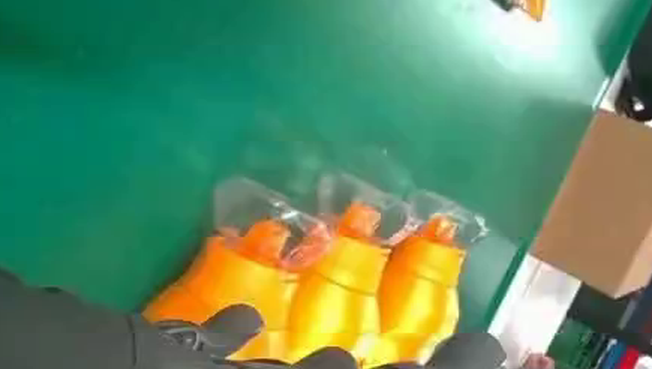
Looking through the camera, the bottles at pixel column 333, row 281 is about 13 inches away.
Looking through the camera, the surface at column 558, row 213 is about 31 inches away.
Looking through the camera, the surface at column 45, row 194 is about 9 inches away.
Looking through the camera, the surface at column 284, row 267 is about 11 inches away.
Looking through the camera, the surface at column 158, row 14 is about 9 inches away.
